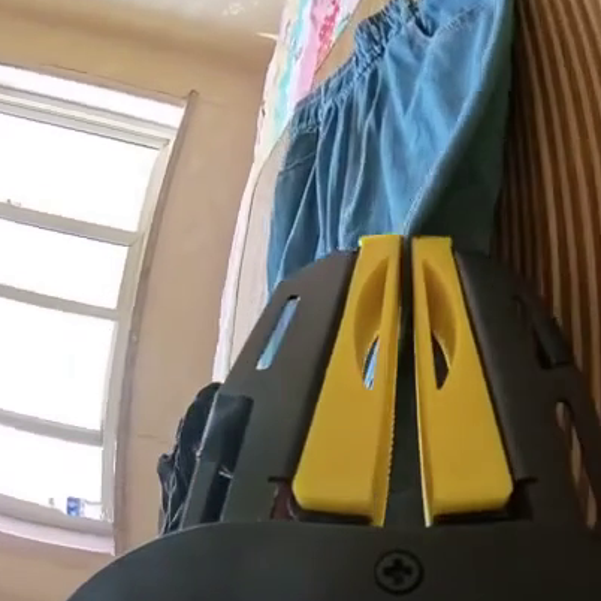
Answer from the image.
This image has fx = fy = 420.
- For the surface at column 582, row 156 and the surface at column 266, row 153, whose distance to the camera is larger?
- the surface at column 266, row 153
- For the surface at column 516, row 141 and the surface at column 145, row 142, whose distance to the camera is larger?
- the surface at column 145, row 142
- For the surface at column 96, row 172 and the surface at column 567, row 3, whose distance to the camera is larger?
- the surface at column 96, row 172
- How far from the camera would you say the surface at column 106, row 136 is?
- 1839mm
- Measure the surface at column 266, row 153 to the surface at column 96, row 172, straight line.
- 1188mm
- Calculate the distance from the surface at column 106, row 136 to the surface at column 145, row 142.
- 197mm
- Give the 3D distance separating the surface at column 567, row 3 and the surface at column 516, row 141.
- 86mm
